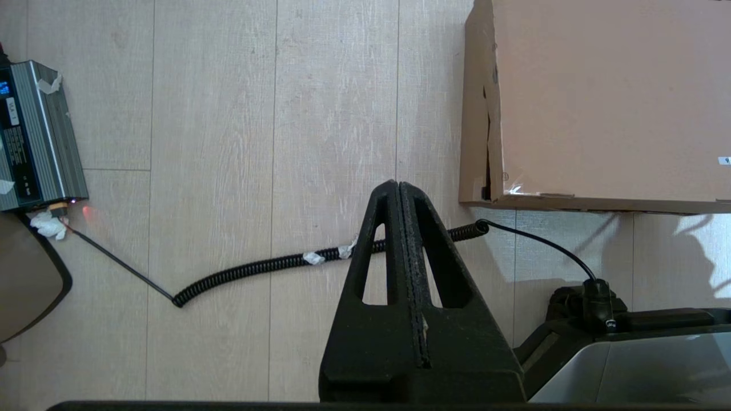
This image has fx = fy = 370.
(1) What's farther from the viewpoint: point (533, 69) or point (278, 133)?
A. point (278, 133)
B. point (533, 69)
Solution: A. point (278, 133)
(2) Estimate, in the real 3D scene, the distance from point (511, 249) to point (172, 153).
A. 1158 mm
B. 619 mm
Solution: B. 619 mm
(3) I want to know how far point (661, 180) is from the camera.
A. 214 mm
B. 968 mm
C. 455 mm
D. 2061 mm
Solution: C. 455 mm
